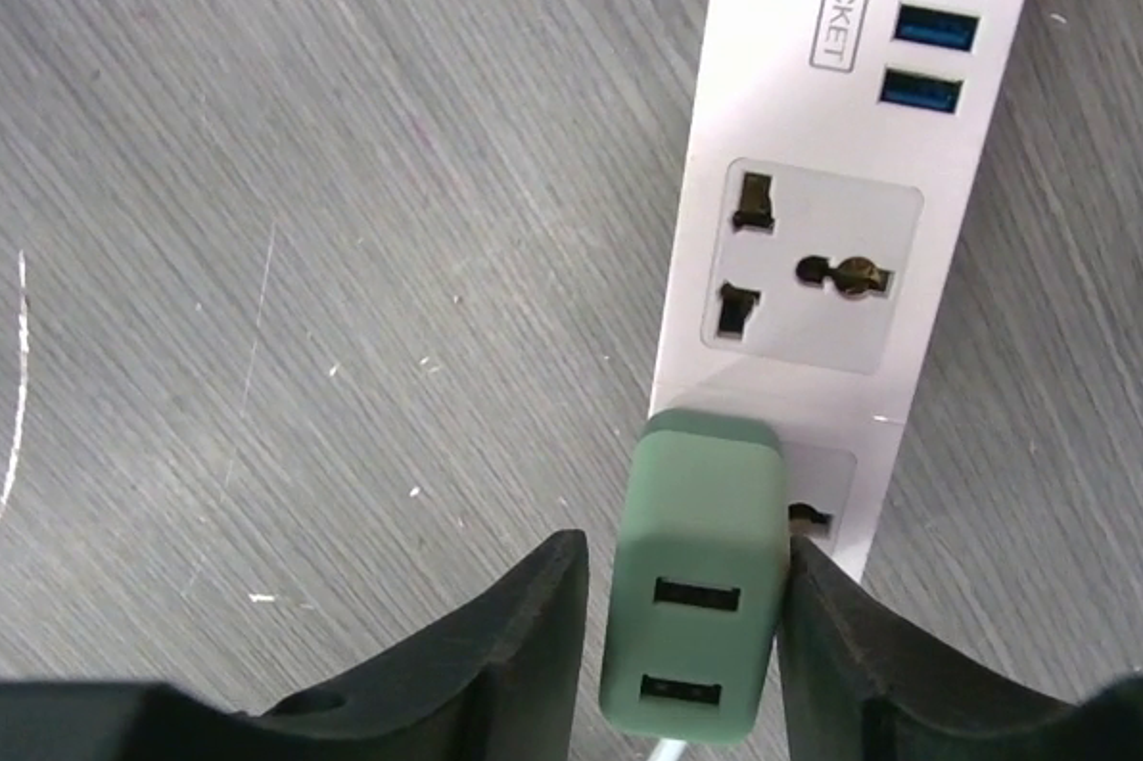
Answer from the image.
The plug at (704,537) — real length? Approximately 5.6 centimeters.
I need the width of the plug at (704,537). Approximately 2.5 centimeters.
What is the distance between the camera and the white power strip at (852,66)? Approximately 13.2 centimeters.
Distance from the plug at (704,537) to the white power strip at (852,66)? Approximately 7.9 centimeters.
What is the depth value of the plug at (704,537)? Approximately 12.1 centimeters.
